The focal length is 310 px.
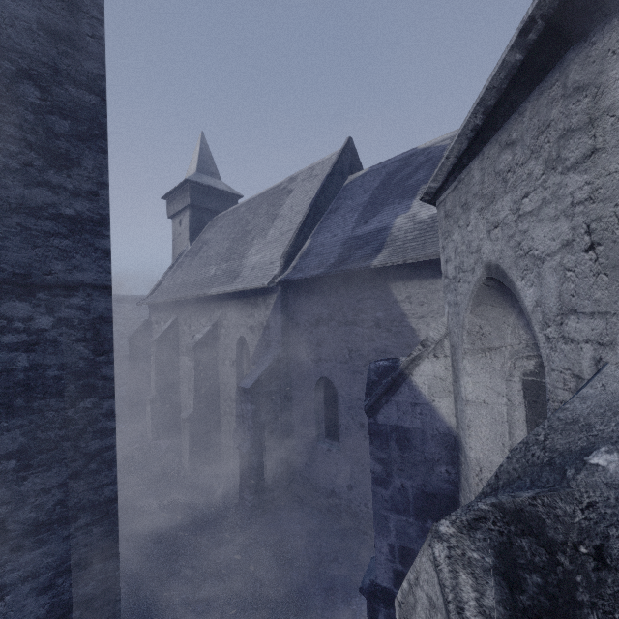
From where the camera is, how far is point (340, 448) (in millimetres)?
8961

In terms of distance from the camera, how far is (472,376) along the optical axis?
10.5ft

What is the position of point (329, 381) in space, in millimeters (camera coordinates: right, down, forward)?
(610, 2215, 9516)

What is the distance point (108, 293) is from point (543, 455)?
403 centimetres

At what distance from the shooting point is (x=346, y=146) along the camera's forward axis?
43.4 ft

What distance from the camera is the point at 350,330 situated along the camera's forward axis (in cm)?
863

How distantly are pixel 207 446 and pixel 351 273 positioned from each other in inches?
379

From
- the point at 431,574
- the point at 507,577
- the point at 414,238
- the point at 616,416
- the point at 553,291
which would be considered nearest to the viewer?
the point at 507,577

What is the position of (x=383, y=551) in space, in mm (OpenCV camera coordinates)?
(998, 3269, 4176)

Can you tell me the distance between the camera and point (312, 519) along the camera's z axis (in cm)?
925

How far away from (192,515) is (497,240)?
35.0ft

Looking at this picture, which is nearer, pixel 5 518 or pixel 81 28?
pixel 5 518

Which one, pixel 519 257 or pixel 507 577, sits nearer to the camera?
pixel 507 577

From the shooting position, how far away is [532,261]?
203cm

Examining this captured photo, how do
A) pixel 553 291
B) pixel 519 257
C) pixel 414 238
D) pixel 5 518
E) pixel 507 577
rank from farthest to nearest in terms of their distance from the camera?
pixel 414 238
pixel 5 518
pixel 519 257
pixel 553 291
pixel 507 577

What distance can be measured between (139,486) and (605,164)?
14.3 metres

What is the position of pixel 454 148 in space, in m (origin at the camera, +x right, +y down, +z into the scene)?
(1.34, -1.49, 2.86)

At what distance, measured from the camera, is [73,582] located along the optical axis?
3232mm

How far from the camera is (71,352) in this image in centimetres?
327

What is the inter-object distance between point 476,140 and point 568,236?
1338 mm

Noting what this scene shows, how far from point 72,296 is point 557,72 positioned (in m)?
4.38

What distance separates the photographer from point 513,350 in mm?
2967

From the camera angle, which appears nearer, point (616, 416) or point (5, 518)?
point (616, 416)
